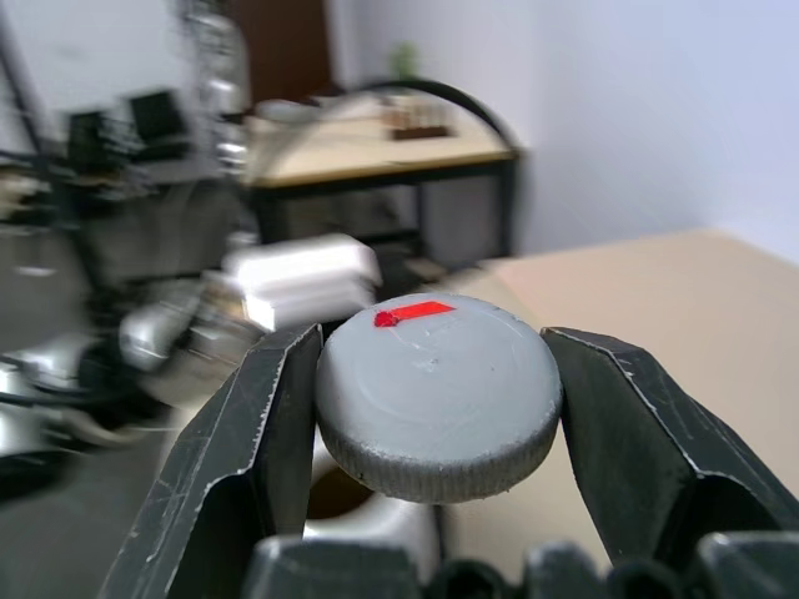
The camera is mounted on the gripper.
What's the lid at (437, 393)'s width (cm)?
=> roughly 4.2 centimetres
